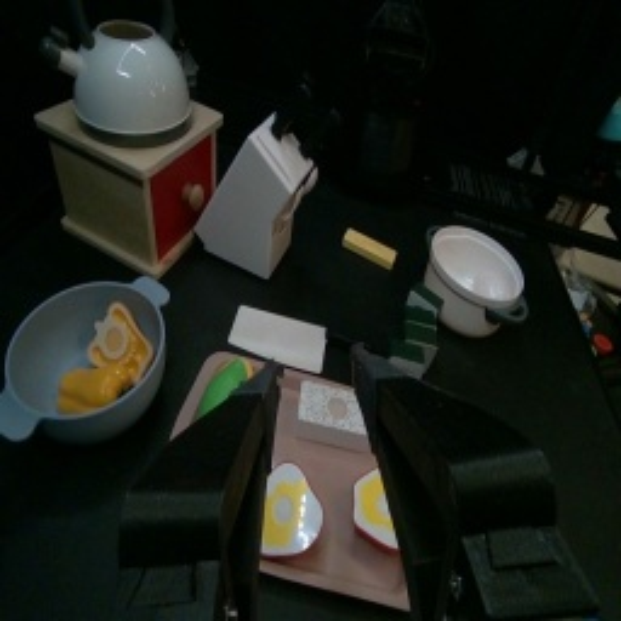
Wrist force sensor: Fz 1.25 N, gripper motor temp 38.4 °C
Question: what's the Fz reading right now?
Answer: Fz reads 1.25 N.

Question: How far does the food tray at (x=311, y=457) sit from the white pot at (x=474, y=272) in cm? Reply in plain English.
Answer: About 30.9 centimetres.

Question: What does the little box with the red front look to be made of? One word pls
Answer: Wood

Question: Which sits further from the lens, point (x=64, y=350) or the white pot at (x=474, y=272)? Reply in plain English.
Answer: The white pot at (x=474, y=272) is farther.

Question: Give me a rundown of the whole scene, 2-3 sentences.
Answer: A dark tabletop holds toy kitchen items, with black gripper fingers reaching in from the bottom over a pink tray of play food. A grey-blue bowl with yellow pieces is on the left, and a white two-handled pot is on the right. Behind them are a white kettle on a small box with a red front and a white knife block.

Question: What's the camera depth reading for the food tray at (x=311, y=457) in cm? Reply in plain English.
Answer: It's roughly 37.1 centimetres from the lens.

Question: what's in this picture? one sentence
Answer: A robot gripper is over a dark table set with toy kitchenware and play food.

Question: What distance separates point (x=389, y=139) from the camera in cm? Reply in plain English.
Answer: Around 65.2 centimetres.

